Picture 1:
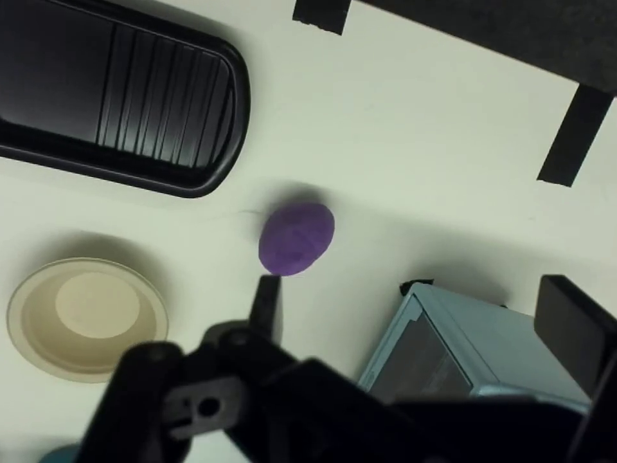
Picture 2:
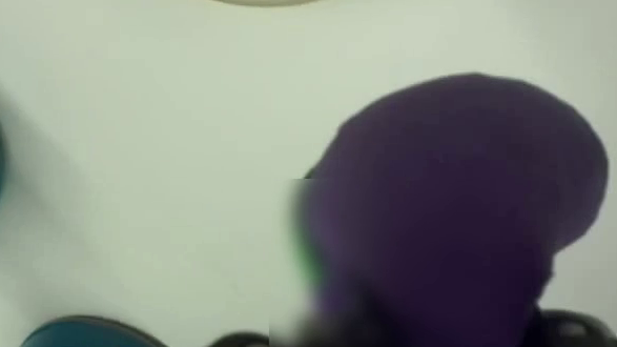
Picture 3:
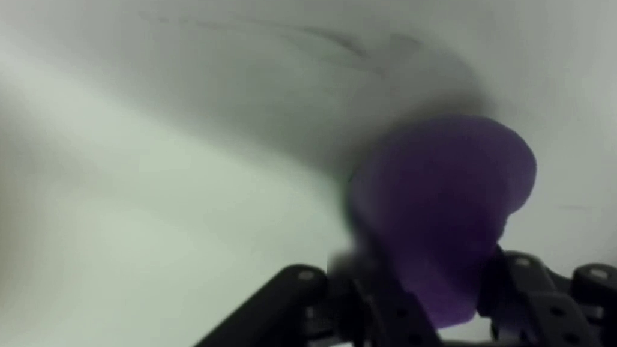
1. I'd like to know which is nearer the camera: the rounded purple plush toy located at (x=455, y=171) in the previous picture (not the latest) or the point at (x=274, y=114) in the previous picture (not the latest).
The rounded purple plush toy located at (x=455, y=171) in the previous picture (not the latest).
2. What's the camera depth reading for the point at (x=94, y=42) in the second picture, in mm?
About 363 mm.
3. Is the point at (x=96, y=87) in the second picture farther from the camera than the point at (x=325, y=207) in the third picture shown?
Yes.
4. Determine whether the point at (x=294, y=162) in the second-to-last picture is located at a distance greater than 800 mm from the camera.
No.
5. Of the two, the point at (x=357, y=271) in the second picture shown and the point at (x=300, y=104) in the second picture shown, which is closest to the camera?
The point at (x=357, y=271) in the second picture shown.
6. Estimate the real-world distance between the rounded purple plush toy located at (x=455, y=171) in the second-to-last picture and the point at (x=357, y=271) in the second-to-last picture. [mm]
About 25 mm.
